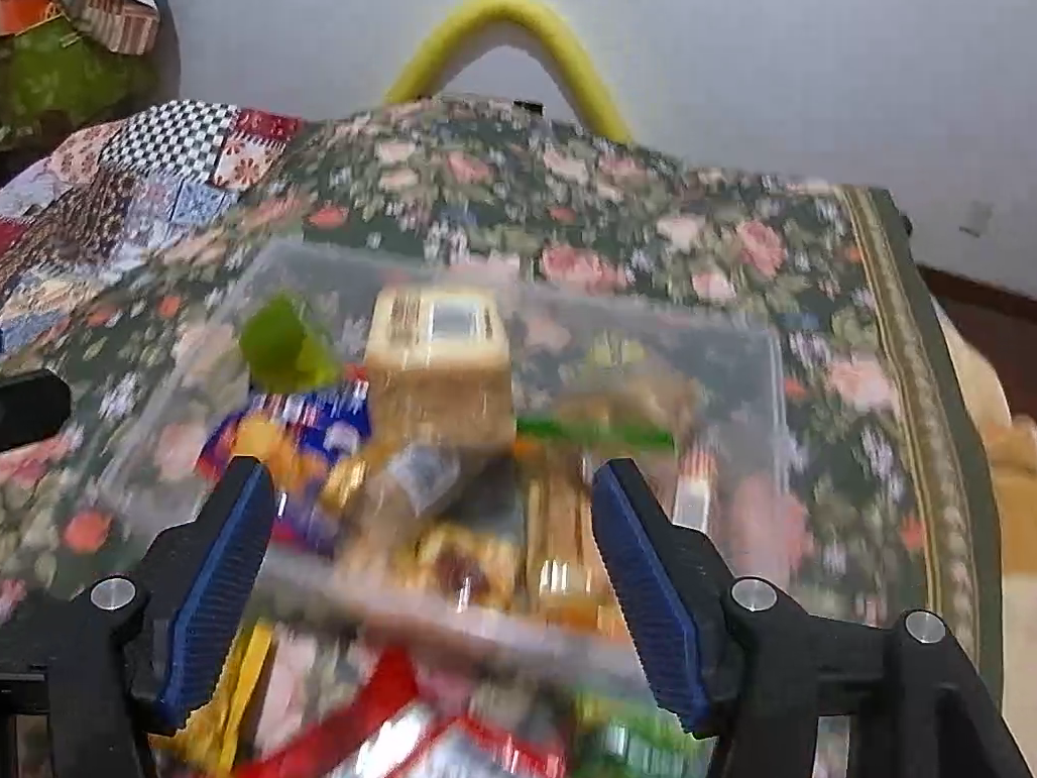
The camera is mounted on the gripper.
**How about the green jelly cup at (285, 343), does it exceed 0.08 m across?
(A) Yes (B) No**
B

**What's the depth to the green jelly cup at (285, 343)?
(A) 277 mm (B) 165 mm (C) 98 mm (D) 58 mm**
A

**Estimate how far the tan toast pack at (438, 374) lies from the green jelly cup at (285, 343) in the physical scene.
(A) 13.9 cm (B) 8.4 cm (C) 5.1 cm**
B

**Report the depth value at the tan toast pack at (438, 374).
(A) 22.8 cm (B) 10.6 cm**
A

